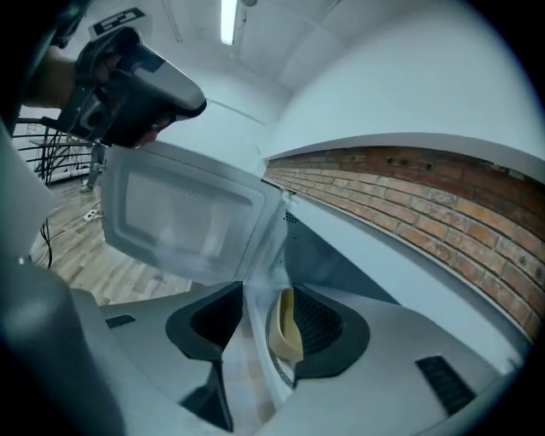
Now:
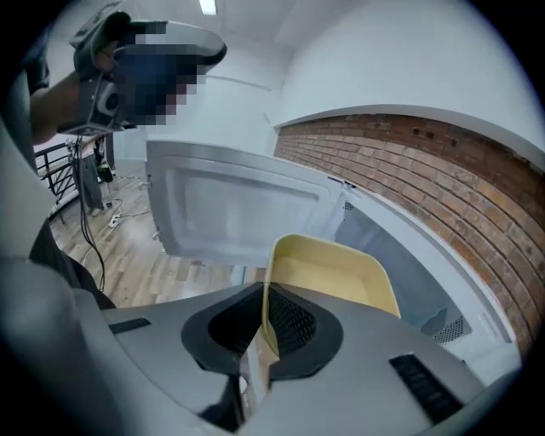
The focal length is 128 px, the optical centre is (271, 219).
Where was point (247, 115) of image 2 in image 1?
[241, 144]
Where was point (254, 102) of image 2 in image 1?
[249, 134]
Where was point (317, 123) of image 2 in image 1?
[300, 158]
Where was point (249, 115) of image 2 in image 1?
[243, 145]
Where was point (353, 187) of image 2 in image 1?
[298, 196]
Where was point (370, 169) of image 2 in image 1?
[343, 199]
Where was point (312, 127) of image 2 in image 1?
[295, 161]
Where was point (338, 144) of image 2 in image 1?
[316, 177]
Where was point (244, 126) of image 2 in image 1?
[236, 154]
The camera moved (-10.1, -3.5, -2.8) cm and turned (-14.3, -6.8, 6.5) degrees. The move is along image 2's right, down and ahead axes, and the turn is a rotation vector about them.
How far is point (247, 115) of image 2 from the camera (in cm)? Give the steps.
Same point in image 1: (241, 144)
Lens distortion: too large to triangulate
Depth ≈ 198.6 cm
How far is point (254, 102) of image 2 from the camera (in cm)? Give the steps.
Same point in image 1: (249, 134)
Lens distortion: too large to triangulate
Depth ≈ 187.3 cm
